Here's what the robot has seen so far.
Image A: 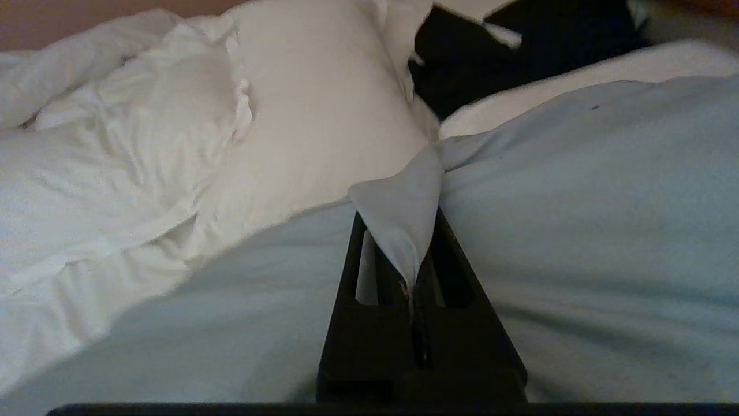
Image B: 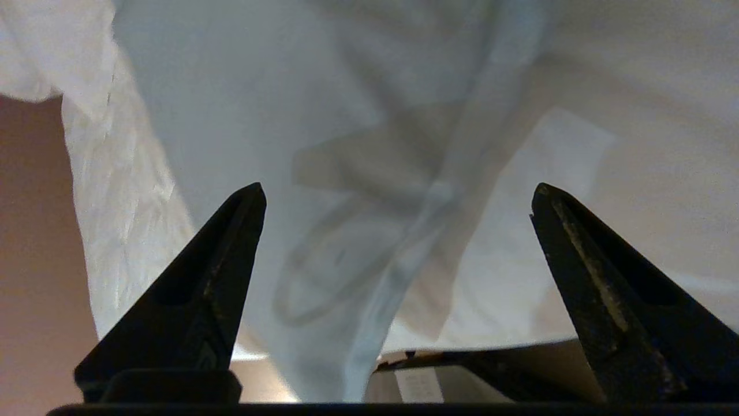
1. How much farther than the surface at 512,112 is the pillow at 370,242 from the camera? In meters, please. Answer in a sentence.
That's about 0.082 metres.
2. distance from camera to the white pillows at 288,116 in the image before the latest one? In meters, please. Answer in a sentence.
The camera is 0.639 metres from the white pillows at 288,116 in the image before the latest one.
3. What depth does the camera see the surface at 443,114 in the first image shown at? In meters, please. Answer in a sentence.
It's 0.780 metres away.
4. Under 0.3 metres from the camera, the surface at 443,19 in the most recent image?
Yes.
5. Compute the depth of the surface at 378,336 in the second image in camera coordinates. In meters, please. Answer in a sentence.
Its depth is about 0.347 metres.
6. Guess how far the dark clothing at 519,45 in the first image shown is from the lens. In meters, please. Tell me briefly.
Looks like 0.843 metres.
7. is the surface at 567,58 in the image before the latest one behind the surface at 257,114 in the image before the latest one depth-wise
Yes.
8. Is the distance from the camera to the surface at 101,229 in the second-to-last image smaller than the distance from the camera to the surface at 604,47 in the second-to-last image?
Yes.
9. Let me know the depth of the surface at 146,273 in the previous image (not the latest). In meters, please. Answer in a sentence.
It's roughly 0.663 metres from the lens.
